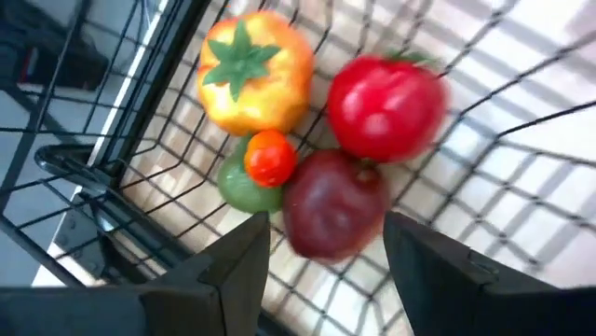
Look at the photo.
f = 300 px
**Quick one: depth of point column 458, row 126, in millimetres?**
Approximately 210 millimetres

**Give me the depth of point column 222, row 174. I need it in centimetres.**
Approximately 21.5 centimetres

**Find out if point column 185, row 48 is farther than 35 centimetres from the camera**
No

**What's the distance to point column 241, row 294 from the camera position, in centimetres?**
Approximately 7.2 centimetres

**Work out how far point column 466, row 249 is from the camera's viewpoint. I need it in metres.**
Approximately 0.075 metres

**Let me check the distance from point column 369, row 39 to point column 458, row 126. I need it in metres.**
Approximately 0.089 metres

